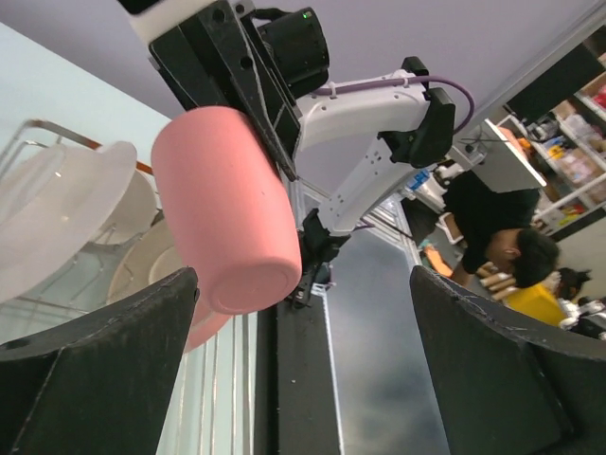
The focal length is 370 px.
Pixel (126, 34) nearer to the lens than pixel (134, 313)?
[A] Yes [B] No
B
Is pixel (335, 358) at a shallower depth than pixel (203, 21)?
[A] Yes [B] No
B
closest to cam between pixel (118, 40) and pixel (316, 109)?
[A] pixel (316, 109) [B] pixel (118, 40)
A
